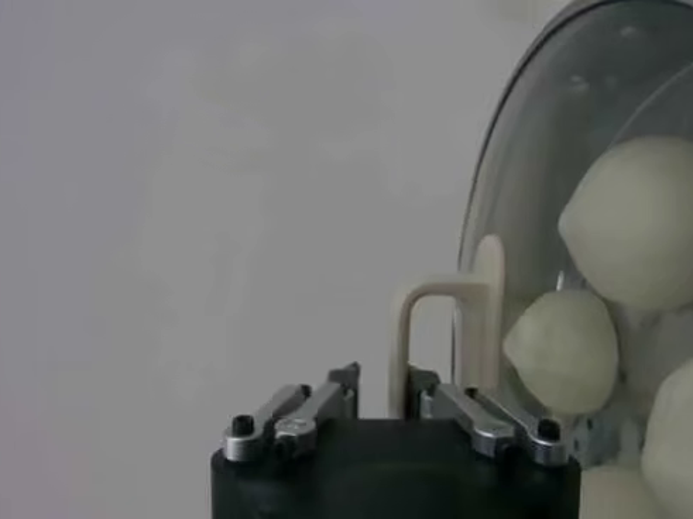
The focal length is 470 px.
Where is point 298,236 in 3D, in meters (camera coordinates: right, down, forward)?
(-0.044, -0.021, 0.430)

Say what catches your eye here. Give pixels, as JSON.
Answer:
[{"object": "cream handle", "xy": [448, 285]}]

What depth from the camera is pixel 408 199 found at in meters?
0.429

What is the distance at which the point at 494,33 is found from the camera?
417 millimetres

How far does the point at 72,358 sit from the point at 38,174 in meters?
0.166

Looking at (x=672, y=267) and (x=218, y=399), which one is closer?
(x=672, y=267)

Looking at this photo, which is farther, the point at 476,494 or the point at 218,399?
the point at 218,399

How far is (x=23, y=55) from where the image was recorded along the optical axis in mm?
407

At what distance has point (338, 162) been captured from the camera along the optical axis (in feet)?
1.402

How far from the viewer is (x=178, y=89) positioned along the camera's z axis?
0.417 m

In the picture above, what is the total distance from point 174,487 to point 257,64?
1.294 feet

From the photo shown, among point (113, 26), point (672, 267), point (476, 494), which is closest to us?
point (476, 494)

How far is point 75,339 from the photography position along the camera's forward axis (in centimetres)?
42.6

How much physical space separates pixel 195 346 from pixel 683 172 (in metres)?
0.388

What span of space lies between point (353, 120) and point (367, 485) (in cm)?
35.1

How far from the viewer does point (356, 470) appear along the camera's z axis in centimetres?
13.8

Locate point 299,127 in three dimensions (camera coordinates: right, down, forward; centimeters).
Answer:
(-4.2, -12.0, 42.5)

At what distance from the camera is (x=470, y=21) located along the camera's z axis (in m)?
0.417
